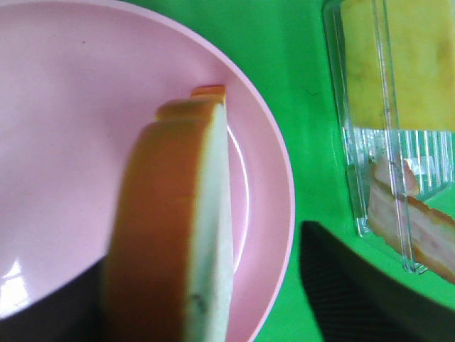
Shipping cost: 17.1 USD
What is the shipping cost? The shipping cost is 17.1 USD.
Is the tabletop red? No, it's green.
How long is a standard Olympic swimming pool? A standard Olympic swimming pool is 50 metres long.
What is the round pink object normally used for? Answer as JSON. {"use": "serving or holding food"}
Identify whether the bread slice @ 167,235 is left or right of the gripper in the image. left
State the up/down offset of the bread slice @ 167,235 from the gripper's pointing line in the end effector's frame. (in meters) 0.036 up
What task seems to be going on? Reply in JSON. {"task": "moving a slice of bread to or from a plate"}
